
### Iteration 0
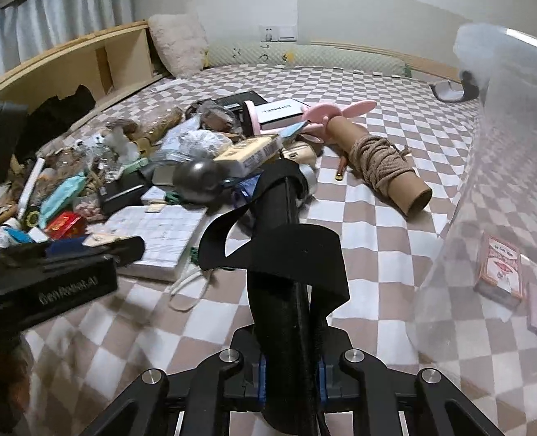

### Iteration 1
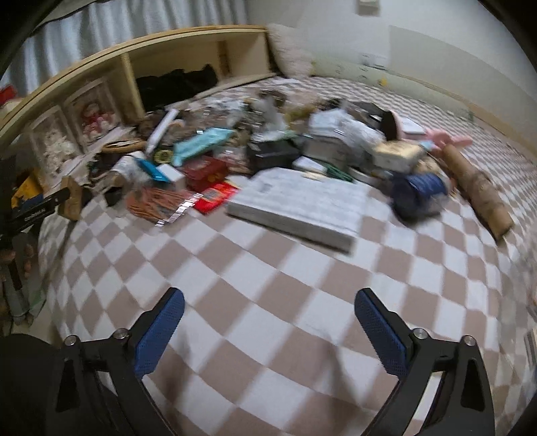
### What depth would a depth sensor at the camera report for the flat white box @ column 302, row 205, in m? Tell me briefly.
0.219 m or so.

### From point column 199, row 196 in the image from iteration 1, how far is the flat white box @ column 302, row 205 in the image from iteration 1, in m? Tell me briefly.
About 0.135 m, straight-line.

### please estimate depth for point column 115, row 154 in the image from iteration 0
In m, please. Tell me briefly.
0.363 m.

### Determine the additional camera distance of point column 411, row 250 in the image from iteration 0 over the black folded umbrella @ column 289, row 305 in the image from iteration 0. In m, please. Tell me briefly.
Depth difference is 0.144 m.

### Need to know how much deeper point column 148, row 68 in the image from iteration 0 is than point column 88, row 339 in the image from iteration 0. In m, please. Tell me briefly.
It's 0.685 m deeper.

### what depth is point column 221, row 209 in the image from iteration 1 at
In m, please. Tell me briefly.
That's 0.249 m.

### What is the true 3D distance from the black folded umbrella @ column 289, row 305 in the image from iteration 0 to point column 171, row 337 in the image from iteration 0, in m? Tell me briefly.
They're about 0.146 m apart.

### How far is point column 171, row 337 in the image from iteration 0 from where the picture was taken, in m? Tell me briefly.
Approximately 0.184 m.

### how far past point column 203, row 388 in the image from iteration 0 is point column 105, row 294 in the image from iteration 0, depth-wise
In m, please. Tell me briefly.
Roughly 0.045 m farther from the camera.

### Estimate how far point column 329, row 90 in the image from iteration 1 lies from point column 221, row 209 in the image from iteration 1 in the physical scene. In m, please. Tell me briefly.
~0.753 m

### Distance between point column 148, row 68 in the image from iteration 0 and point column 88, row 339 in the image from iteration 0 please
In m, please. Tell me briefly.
Best guess: 1.072 m.

